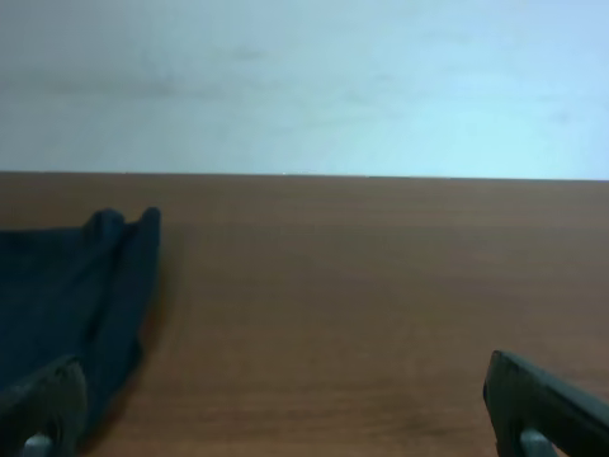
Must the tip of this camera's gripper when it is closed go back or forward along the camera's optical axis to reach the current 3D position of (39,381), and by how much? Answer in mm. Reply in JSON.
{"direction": "back", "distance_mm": 19}

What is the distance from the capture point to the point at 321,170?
0.626 metres

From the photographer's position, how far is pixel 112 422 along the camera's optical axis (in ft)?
0.860

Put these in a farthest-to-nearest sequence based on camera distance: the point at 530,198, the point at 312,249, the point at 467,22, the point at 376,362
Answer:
the point at 530,198
the point at 467,22
the point at 312,249
the point at 376,362

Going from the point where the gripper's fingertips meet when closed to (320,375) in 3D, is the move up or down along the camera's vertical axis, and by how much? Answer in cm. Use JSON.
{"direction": "down", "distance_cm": 7.5}

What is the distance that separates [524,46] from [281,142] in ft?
1.147

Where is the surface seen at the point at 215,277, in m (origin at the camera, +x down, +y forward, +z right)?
(0.048, 0.402, -0.088)

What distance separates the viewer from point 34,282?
1.080 ft

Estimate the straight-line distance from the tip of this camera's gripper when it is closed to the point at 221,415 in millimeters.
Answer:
205

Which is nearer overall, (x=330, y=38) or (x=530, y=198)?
(x=330, y=38)

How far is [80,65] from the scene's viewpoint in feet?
1.754

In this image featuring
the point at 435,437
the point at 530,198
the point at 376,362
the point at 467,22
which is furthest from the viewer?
the point at 530,198

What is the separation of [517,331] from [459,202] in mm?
248

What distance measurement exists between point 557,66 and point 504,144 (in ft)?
0.387

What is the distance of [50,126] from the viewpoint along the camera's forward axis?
0.571 meters

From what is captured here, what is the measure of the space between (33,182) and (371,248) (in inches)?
18.85

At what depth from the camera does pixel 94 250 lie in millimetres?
359

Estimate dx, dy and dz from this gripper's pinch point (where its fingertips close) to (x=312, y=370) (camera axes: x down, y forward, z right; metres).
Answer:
(0.072, 0.215, 0.010)

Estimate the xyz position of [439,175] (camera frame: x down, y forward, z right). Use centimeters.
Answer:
(-8.1, 63.9, 20.7)

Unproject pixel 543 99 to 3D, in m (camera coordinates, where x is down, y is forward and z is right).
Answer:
(-0.182, 0.589, 0.337)

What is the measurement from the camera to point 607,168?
647mm

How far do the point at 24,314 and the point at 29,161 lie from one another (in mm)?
406

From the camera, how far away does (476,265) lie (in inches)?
17.25

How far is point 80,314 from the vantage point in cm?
29.2

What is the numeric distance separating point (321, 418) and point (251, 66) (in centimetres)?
44.6

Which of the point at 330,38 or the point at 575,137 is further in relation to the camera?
the point at 575,137
